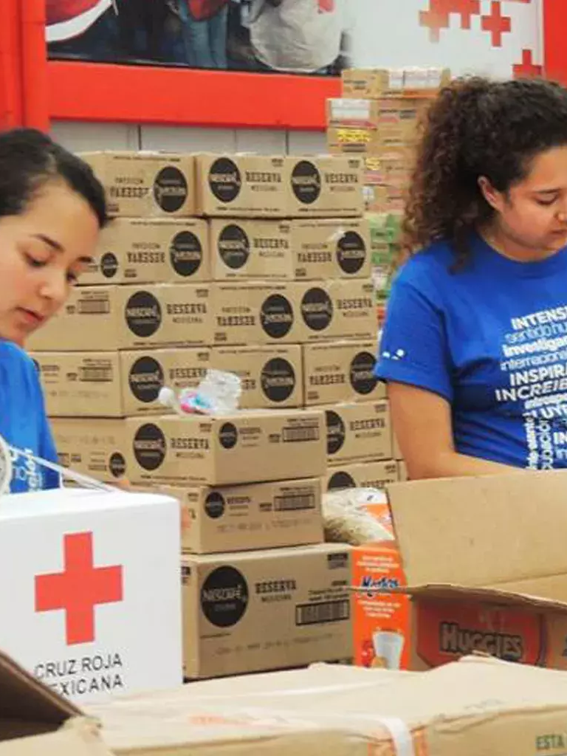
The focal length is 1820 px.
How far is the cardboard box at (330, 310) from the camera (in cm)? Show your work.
Endpoints: (297, 308), (377, 308)
Physical size: about 26.6 cm
Apparent size = 377 - 297 = 80 px
Depth = focal length * physical size / apparent size = 1820 * 26.6 / 80 = 605.1 cm
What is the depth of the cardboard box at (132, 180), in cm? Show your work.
Endpoints: (83, 159), (193, 157)
Physical size: about 34.0 cm
Apparent size = sqrt((193 - 83)^2 + (159 - 157)^2) = 110 px
Depth = focal length * physical size / apparent size = 1820 * 34.0 / 110 = 562.5 cm
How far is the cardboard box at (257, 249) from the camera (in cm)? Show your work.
Endpoints: (210, 251), (293, 251)
Physical size: about 26.5 cm
Apparent size = 293 - 210 = 83 px
Depth = focal length * physical size / apparent size = 1820 * 26.5 / 83 = 581.1 cm
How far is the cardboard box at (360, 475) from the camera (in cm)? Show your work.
Endpoints: (325, 480), (403, 472)
Physical size: about 25.9 cm
Apparent size = sqrt((403 - 325)^2 + (480 - 472)^2) = 78 px
Depth = focal length * physical size / apparent size = 1820 * 25.9 / 78 = 604.3 cm
